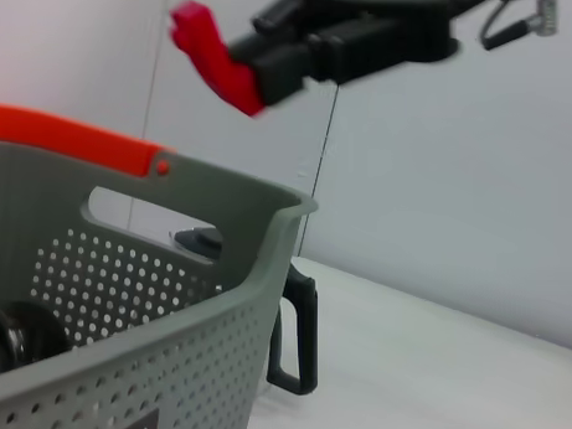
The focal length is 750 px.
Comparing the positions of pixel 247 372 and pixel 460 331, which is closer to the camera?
pixel 247 372

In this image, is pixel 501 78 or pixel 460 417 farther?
pixel 501 78

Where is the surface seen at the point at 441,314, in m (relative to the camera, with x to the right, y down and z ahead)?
(0.188, 0.122, 0.913)

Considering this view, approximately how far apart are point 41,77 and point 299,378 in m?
0.32

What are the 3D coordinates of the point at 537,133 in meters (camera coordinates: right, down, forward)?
(0.294, -0.095, 0.889)

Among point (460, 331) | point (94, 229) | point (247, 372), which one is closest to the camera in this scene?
point (247, 372)

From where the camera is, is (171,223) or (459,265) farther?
(459,265)

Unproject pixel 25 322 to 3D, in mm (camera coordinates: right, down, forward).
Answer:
(-163, 68, 474)

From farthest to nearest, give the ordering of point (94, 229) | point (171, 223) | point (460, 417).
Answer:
point (171, 223), point (460, 417), point (94, 229)

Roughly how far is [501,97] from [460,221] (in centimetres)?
15.6

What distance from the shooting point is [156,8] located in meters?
0.66

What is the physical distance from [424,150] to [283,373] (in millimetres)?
452

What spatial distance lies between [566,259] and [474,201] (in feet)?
0.41

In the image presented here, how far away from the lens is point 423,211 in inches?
37.71

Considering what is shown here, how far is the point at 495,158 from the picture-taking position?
2.995 ft

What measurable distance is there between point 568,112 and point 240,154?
378 mm

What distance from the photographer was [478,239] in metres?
0.93

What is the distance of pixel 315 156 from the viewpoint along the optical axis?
3.303 ft

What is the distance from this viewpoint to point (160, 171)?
49.2 centimetres

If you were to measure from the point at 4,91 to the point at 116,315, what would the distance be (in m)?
0.18

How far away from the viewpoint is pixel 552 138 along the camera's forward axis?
883 millimetres

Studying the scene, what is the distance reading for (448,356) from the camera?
77.7 centimetres

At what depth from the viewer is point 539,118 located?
34.91 inches
